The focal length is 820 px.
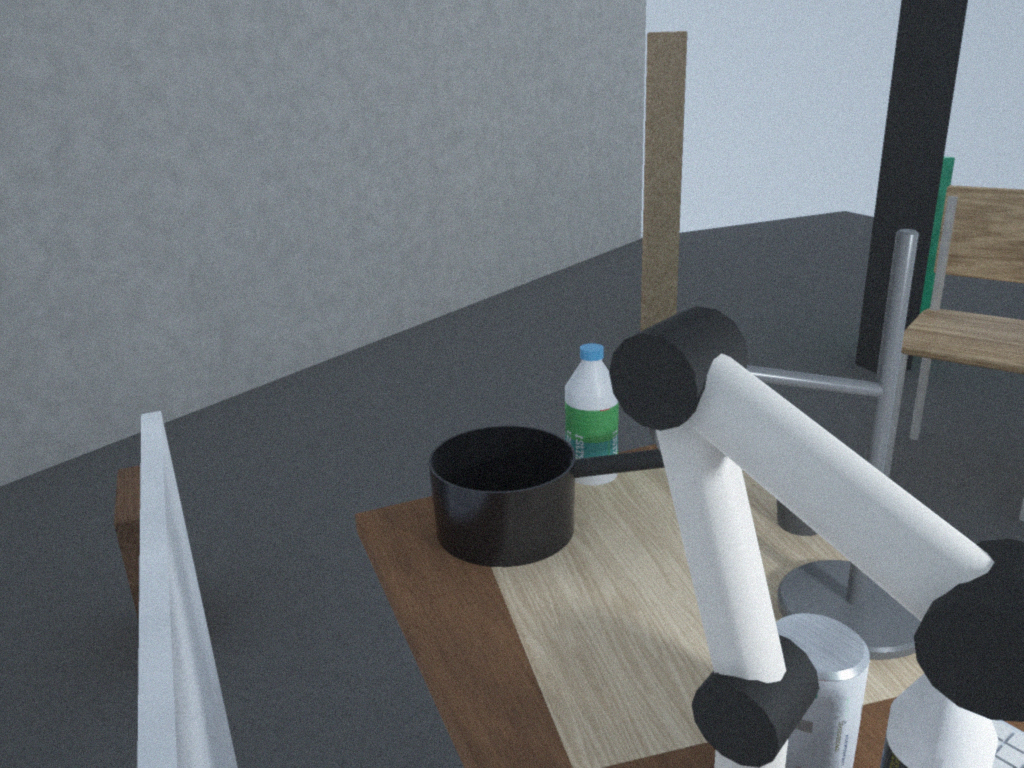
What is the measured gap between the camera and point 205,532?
7.953 ft

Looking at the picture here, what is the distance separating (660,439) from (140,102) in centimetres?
292.5

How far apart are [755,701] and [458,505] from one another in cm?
46.5

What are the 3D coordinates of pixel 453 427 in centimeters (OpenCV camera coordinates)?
(-21.6, 16.1, 304.1)

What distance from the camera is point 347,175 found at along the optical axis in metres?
3.651

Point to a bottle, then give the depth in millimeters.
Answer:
(591, 411), 1033 millimeters

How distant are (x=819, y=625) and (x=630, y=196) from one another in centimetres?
527.9

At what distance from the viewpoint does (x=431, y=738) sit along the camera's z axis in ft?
5.452

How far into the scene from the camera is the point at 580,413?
1039mm

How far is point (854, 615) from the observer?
0.790m

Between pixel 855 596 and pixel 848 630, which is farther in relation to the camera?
pixel 855 596

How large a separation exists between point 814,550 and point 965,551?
0.571 meters

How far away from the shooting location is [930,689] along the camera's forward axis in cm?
50.1

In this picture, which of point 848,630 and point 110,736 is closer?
point 848,630

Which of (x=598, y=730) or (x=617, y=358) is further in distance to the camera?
(x=598, y=730)

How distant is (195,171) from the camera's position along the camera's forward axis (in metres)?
3.071

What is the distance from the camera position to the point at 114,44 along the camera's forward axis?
2.749 meters

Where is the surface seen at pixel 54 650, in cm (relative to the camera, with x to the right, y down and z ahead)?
(-108.8, 63.4, 195.7)
